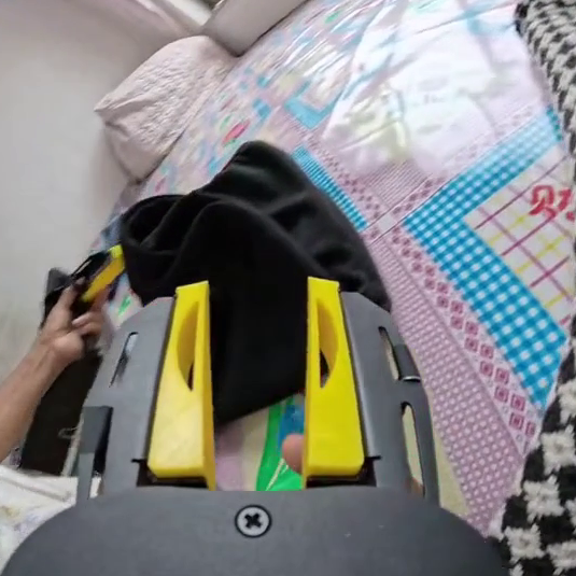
| the point at (x=205, y=515) or the point at (x=57, y=79) in front | the point at (x=205, y=515) |
| 3D distance between the point at (x=57, y=79) and the point at (x=205, y=515) | 2.75 m |
| estimated depth of the point at (x=39, y=153) | 1.59 m |
| lens-to-point at (x=128, y=199) distance | 1.95 m |
| the point at (x=57, y=187) depth estimate | 1.72 m |
